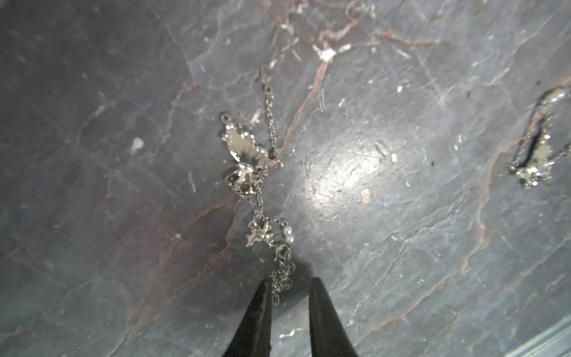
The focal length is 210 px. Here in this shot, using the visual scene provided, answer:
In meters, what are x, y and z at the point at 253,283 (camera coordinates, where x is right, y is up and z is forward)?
(-0.014, -0.043, 0.095)

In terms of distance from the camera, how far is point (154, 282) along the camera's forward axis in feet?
0.285

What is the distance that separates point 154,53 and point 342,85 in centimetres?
6.3

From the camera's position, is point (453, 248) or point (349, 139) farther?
point (453, 248)

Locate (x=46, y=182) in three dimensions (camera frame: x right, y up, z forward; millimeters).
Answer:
(-79, -1, 71)

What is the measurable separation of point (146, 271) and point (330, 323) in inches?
2.85

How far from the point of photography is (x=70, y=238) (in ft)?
0.253

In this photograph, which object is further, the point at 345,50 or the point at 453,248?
the point at 453,248

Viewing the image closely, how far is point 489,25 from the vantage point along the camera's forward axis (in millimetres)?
80

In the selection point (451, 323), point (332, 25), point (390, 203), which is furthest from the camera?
point (451, 323)

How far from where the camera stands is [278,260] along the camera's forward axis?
9.3cm

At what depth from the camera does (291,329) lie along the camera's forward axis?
0.346 feet

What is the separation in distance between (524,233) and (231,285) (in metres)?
0.157

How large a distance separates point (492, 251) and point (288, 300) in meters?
0.113

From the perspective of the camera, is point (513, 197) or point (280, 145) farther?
point (513, 197)

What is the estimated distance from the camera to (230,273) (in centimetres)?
9.1

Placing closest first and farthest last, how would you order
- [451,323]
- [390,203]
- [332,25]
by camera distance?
[332,25]
[390,203]
[451,323]

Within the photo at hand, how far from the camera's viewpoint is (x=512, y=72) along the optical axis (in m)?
0.087

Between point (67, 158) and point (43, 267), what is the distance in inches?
1.62

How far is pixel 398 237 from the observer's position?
0.101 m

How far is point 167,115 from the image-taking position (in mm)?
71

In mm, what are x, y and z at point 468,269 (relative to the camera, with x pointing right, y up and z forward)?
(100, -47, 114)

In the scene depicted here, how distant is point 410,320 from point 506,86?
118mm
